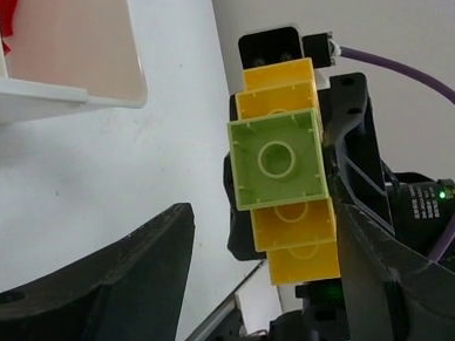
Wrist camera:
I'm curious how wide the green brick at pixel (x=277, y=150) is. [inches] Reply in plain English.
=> The true width of the green brick at pixel (x=277, y=150) is 1.3 inches.
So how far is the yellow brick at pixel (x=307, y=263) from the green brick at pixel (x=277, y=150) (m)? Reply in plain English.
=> The distance separating the yellow brick at pixel (x=307, y=263) and the green brick at pixel (x=277, y=150) is roughly 0.055 meters.
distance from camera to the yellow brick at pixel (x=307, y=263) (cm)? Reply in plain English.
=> Looking through the camera, the yellow brick at pixel (x=307, y=263) is about 19.5 centimeters away.
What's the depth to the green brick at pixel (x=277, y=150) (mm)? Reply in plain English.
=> The depth of the green brick at pixel (x=277, y=150) is 170 millimeters.
